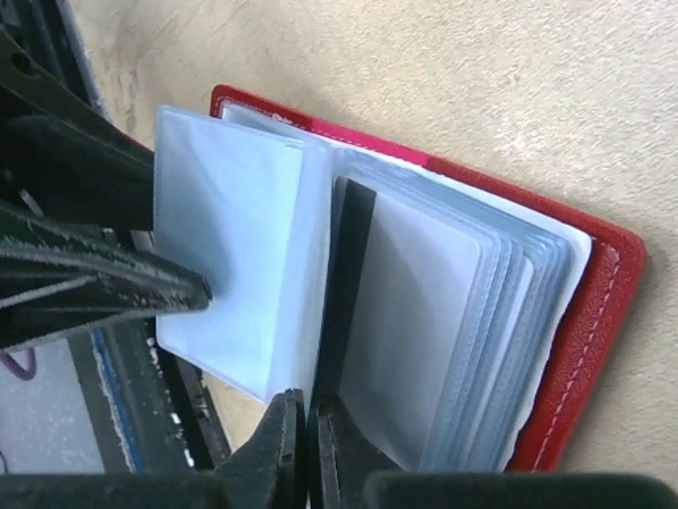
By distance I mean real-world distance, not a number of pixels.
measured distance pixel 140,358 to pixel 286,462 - 0.226 m.
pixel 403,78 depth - 0.154 m.
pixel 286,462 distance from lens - 0.090 m.
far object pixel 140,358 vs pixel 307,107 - Pixel 140,358.
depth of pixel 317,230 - 0.164 m.
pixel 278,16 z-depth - 0.190 m.
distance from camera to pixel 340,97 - 0.173 m.
